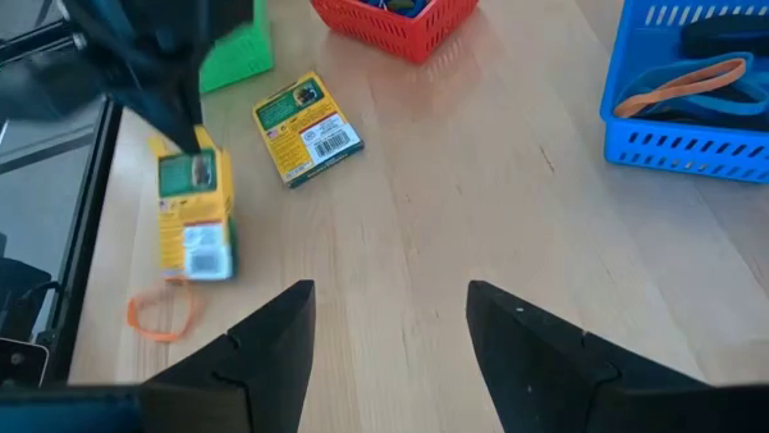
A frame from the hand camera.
Would the green tray at (238, 58) sit on the left once the photo is rotated through 180 degrees?
[a] no
[b] yes

[a]

If the image were mistakenly rotated 180 degrees, which side of centre would the green tray at (238, 58) land on, left or right?
[a] right
[b] left

[a]

